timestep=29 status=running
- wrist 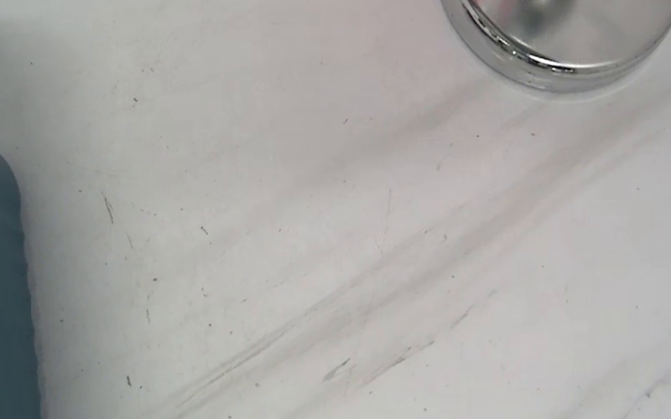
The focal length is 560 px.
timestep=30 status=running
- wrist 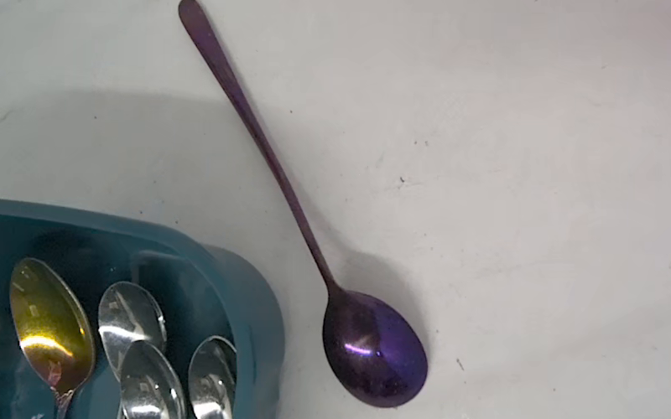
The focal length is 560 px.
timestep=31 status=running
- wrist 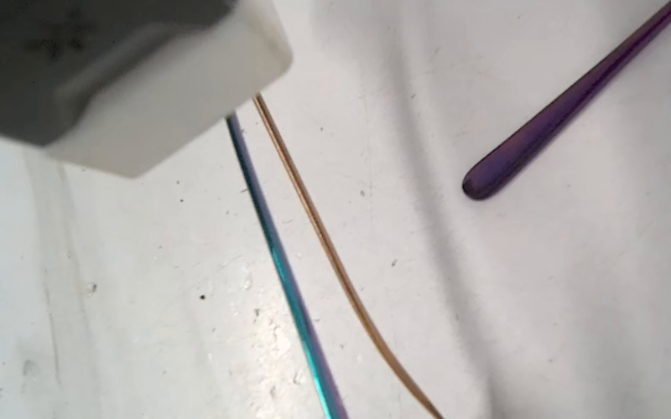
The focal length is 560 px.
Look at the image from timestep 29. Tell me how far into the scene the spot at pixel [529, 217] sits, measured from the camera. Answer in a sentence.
The spot at pixel [529, 217] is at a depth of 31.0 centimeters.
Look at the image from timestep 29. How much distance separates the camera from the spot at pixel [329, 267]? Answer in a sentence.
The camera sees the spot at pixel [329, 267] at a depth of 30.9 centimeters.
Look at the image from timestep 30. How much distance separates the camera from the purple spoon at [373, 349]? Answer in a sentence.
As far as I can tell, the purple spoon at [373, 349] is 23.9 centimeters from the camera.
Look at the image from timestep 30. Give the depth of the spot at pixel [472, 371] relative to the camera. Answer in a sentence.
The spot at pixel [472, 371] has a depth from the camera of 24.1 centimeters.
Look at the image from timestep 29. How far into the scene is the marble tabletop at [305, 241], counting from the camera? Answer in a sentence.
The camera sees the marble tabletop at [305, 241] at a depth of 31.3 centimeters.
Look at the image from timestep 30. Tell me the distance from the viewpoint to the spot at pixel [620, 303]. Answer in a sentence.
The camera is separated from the spot at pixel [620, 303] by 22.4 centimeters.
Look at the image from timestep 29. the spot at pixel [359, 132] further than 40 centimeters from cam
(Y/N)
N.
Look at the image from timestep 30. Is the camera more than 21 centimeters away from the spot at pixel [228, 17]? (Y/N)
Y.
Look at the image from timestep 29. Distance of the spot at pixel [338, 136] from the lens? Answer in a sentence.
The picture puts the spot at pixel [338, 136] at a depth of 32.4 centimeters.
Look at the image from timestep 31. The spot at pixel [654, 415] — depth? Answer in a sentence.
The z-distance from the camera to the spot at pixel [654, 415] is 14.7 centimeters.
